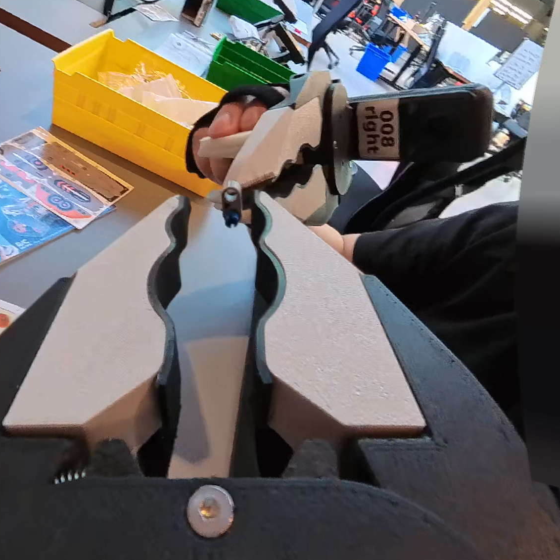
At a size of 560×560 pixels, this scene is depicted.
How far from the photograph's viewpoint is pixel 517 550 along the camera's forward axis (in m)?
0.06

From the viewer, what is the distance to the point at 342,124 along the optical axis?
0.26 metres

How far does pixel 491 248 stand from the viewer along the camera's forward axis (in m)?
0.40

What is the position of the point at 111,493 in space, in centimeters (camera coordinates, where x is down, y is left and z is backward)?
(2.7, 2.3, -5.3)

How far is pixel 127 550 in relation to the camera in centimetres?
4.9

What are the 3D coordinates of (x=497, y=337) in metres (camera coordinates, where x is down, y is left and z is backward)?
(0.042, -0.176, -0.372)

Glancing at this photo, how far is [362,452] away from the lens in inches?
2.62

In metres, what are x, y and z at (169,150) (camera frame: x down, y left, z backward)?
(-0.199, 0.170, -0.561)

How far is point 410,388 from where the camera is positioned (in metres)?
0.08

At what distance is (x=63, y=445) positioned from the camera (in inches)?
2.39

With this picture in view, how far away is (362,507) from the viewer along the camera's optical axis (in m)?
0.06

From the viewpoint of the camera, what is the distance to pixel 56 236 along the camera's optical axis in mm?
426
